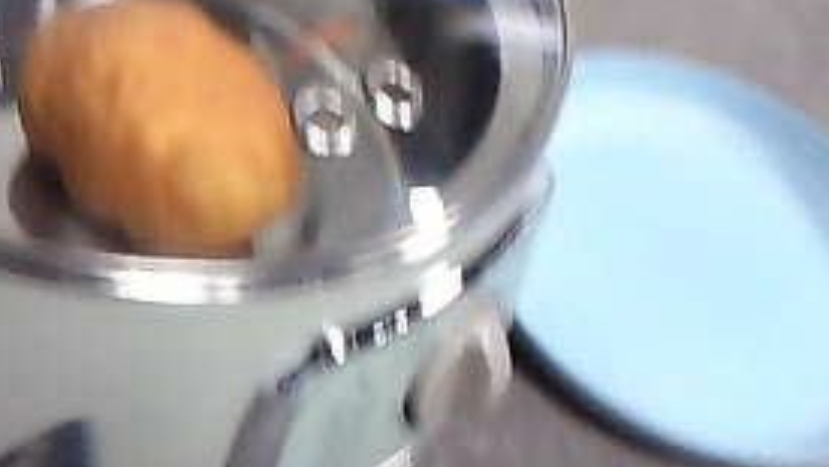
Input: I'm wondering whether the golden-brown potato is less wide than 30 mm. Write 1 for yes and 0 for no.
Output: 0
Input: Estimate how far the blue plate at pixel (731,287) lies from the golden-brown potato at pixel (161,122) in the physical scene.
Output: 256 mm
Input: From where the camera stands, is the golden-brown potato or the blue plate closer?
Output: the golden-brown potato
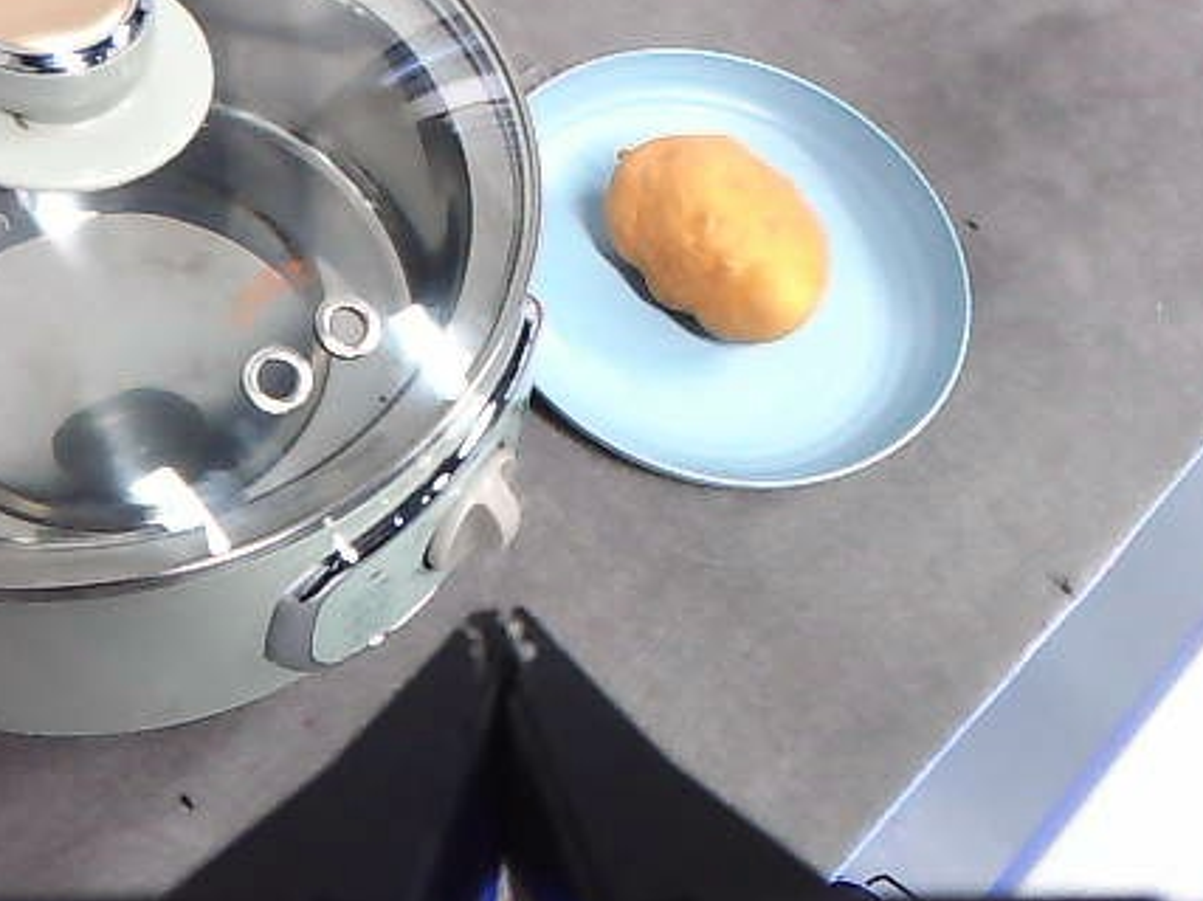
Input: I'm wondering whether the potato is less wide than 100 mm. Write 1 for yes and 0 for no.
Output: 1
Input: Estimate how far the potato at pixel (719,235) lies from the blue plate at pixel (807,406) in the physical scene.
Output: 79 mm
